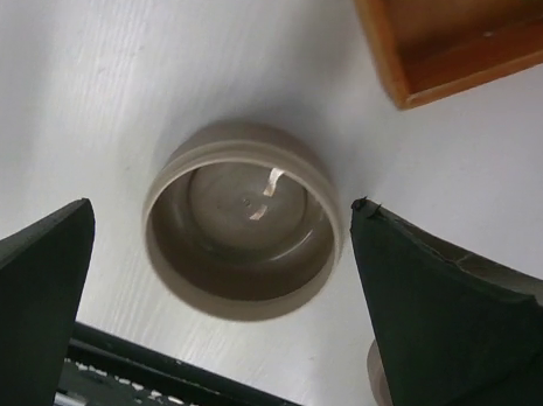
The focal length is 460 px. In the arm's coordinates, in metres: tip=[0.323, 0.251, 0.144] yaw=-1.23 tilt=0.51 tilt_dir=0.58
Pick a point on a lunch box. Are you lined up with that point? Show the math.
Lunch box: at (241, 218)
Spot straight below the gripper: (251, 97)
Error right in the picture ≈ -0.004 m
Error up in the picture ≈ -0.081 m
Picture right, in the arm's axes = (cos(yaw), sin(yaw)) = (cos(-1.23), sin(-1.23)) = (0.334, -0.942)
Picture up, in the arm's axes = (-sin(yaw), cos(yaw)) = (0.942, 0.334)
Move = error right * picture right + error up * picture up = -0.004 * (0.334, -0.942) + (-0.081) * (0.942, 0.334) = (-0.078, -0.023) m
Target = tip + move = (0.323, 0.251) + (-0.078, -0.023) = (0.245, 0.228) m
Distance to move = sqrt((-0.078)^2 + (-0.023)^2) = 0.081 m
Lined up (within 0.02 m)? 0.081 >= 0.02, so no
